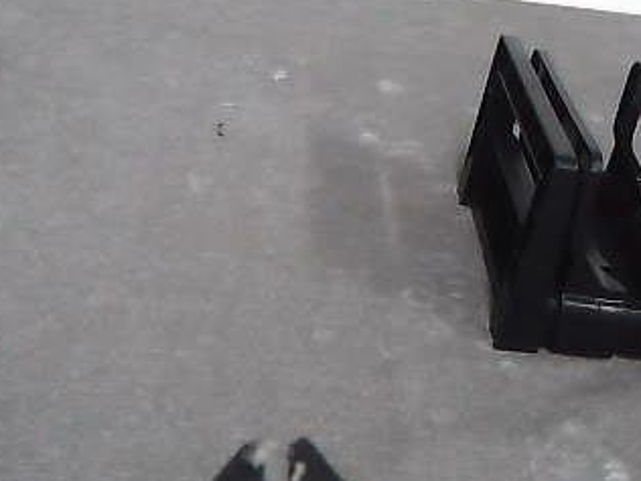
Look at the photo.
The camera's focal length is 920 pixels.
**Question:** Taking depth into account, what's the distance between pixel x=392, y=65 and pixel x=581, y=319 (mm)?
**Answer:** about 273 mm

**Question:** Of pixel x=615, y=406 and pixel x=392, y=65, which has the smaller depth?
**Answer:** pixel x=615, y=406

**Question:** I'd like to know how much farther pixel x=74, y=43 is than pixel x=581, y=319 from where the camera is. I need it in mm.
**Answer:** about 190 mm

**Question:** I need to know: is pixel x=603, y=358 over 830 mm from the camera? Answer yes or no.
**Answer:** no

